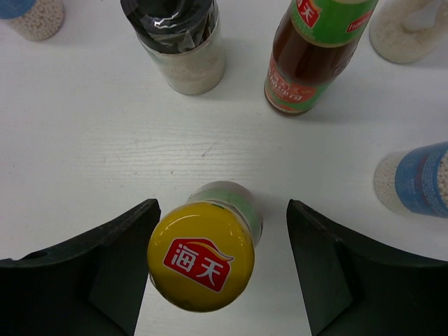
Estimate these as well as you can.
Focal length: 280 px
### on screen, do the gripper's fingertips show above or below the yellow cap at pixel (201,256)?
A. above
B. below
A

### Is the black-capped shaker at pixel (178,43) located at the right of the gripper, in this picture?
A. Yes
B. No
B

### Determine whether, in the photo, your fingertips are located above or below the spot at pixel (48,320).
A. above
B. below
A

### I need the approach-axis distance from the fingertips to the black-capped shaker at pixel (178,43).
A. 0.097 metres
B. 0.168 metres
A

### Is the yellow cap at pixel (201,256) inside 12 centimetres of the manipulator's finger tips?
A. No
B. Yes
B

